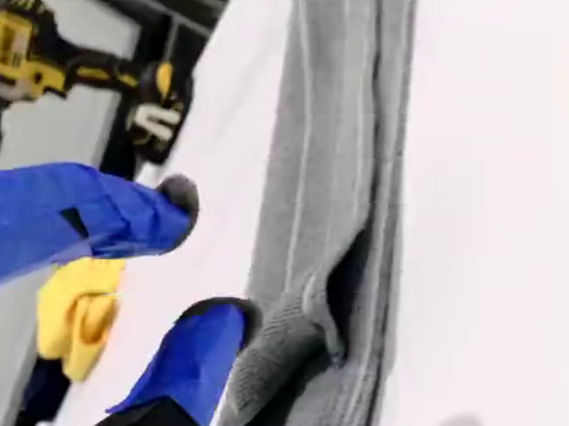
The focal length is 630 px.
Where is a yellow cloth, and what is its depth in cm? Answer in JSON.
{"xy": [79, 317], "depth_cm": 55.1}
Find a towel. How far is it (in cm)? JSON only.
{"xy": [344, 178], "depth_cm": 25.1}
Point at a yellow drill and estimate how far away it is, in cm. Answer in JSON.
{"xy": [31, 44], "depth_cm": 45.7}
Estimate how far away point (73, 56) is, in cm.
52.5
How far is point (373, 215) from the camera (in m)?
0.231
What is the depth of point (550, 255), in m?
0.163
